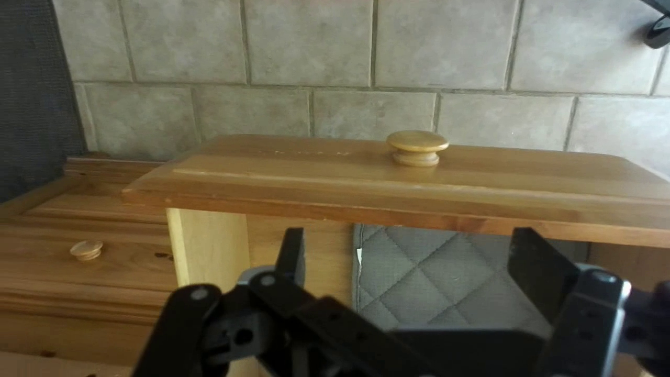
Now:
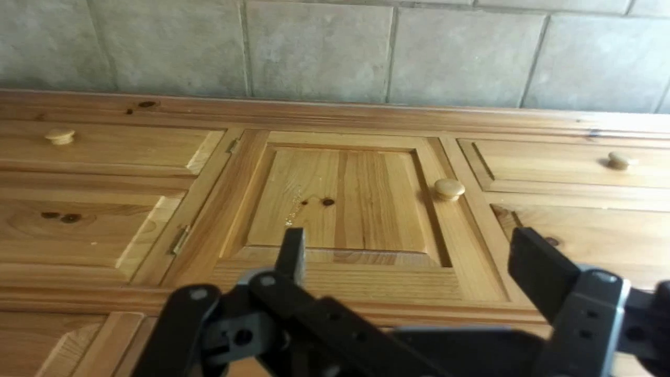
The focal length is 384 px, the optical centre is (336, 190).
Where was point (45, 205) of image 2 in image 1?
[157, 247]
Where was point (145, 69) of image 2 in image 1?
hidden
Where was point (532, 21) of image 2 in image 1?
[562, 102]
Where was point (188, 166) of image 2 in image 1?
hidden
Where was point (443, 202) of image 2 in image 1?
hidden
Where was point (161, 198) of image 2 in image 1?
hidden
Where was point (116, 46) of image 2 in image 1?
[208, 127]
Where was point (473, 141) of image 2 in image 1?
hidden
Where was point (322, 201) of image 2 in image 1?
hidden
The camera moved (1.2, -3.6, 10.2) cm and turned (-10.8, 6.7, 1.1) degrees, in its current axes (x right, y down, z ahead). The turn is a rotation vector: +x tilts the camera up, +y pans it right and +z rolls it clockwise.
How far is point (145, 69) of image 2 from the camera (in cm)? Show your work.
Match in image 1: hidden, so can't triangulate
Estimated depth: about 84.0 cm
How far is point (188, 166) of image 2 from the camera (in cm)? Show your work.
Match in image 1: hidden, so can't triangulate
Estimated depth: about 62.0 cm
